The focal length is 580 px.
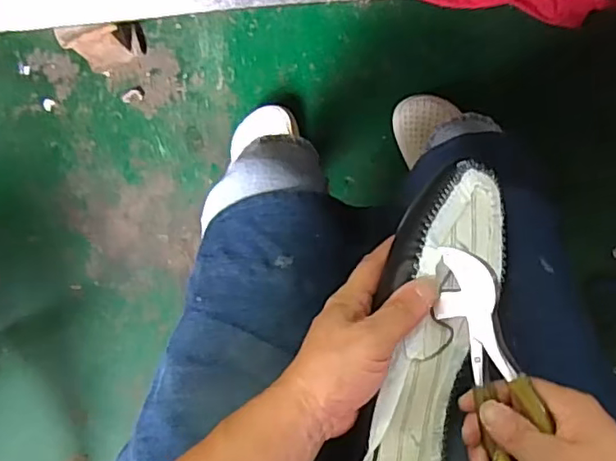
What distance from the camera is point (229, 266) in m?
0.459

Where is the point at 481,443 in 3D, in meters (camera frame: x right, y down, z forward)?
(0.116, 0.143, 0.368)

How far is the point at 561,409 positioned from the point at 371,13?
32.34 inches

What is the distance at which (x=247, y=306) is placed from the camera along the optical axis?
0.441 metres

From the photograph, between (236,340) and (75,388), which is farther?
(75,388)

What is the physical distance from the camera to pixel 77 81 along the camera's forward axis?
3.600 feet

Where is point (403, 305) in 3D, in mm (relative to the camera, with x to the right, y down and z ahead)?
(61, 49, 360)

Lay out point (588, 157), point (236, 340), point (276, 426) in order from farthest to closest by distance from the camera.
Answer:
point (588, 157), point (236, 340), point (276, 426)

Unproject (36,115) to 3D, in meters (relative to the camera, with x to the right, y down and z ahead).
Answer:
(-0.479, -0.196, 1.098)

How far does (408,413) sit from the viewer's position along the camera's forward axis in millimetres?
378

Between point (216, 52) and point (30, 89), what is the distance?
34.5cm

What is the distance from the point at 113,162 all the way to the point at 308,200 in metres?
0.670

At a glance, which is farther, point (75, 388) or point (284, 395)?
point (75, 388)

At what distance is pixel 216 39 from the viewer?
1062 millimetres

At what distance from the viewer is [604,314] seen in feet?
2.705

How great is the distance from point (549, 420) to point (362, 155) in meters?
0.700

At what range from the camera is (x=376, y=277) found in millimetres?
404

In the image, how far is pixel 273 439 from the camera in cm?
33.7

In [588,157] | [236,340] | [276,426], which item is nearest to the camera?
[276,426]

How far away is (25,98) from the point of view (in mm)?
1107

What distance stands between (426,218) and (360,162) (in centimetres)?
61.2

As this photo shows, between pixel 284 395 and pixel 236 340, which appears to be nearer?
pixel 284 395

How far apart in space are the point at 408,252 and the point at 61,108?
896 millimetres
